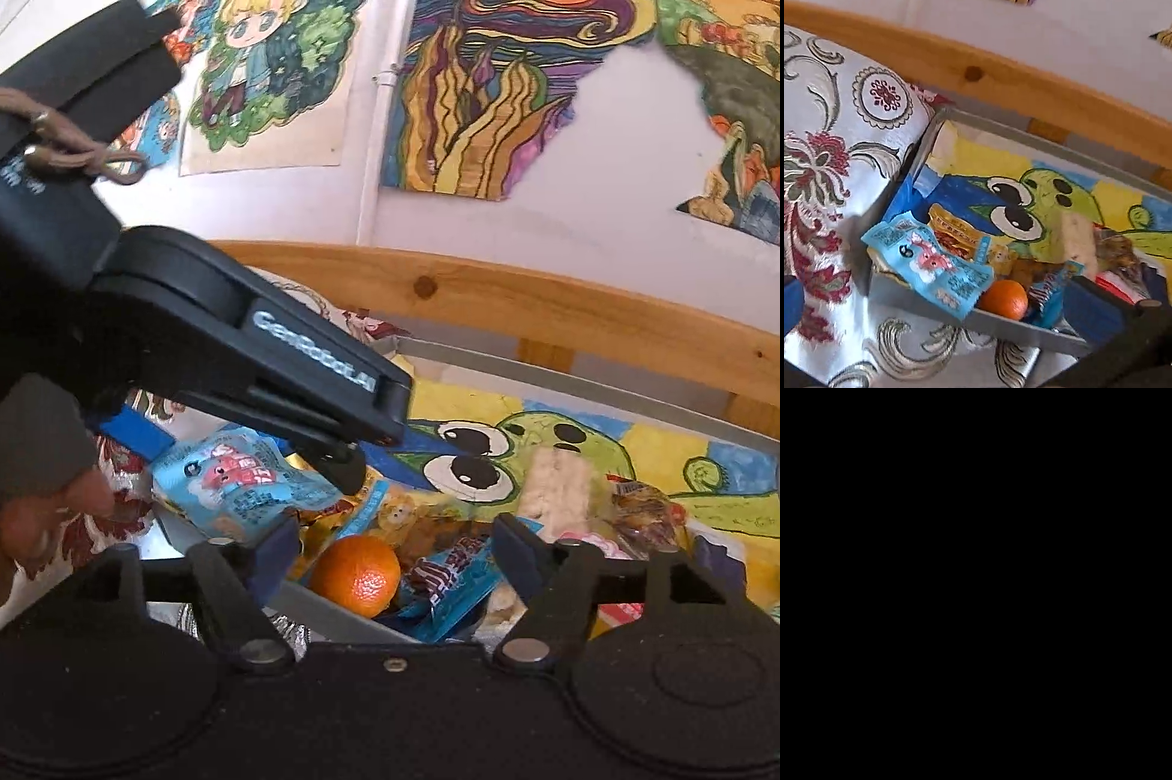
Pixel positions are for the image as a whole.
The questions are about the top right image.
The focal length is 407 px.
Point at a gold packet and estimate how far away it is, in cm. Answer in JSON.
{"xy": [953, 234], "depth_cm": 36.4}
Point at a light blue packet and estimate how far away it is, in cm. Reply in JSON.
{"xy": [931, 266], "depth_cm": 28.4}
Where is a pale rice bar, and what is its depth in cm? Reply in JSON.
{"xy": [1076, 239], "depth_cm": 35.7}
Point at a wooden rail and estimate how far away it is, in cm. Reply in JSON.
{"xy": [1041, 85], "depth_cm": 45.0}
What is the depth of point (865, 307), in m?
0.301
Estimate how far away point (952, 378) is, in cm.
28.0
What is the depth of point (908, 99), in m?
0.409
